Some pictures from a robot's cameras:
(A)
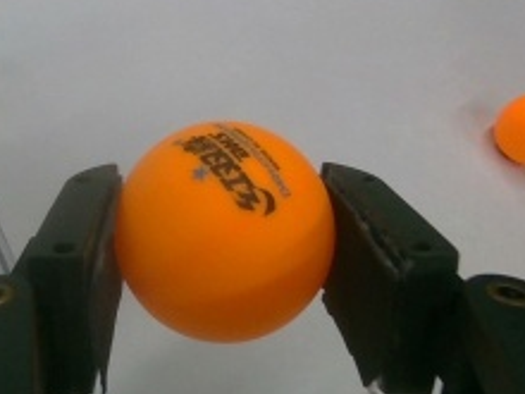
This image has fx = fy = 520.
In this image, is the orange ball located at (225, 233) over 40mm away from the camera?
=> Yes.
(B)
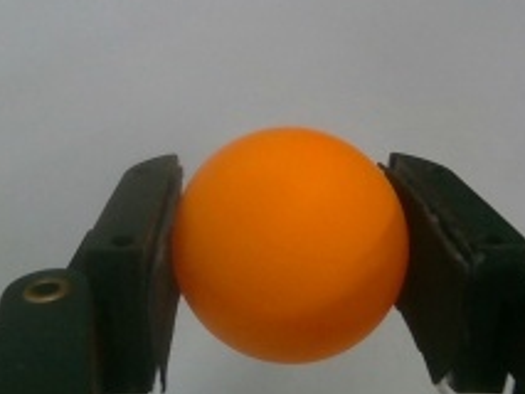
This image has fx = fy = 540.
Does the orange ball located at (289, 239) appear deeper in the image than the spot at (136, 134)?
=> No.
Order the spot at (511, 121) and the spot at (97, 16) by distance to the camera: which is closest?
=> The spot at (97, 16).
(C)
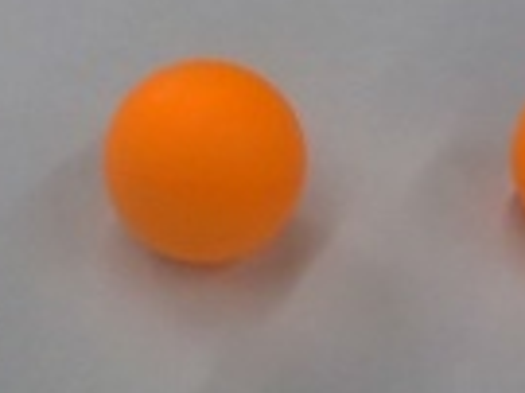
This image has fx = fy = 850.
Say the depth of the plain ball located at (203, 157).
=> 152mm.
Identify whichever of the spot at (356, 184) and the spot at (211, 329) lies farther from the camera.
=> The spot at (356, 184).
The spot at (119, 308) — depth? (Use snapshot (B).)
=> 70mm.
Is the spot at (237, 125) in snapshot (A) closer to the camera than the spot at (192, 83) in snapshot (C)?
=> Yes.
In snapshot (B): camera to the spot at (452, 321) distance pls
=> 73mm.
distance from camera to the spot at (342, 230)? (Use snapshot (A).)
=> 86mm.
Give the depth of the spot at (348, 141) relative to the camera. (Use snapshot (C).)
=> 205mm.
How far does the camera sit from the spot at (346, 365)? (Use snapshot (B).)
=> 209mm.
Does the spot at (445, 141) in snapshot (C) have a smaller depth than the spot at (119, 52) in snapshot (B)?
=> Yes.
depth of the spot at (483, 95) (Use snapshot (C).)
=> 223mm.
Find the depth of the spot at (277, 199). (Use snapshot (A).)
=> 72mm.
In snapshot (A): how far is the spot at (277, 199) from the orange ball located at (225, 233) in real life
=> 9mm.
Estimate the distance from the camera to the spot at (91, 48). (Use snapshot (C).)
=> 223mm.
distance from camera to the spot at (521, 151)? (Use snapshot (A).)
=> 306mm.
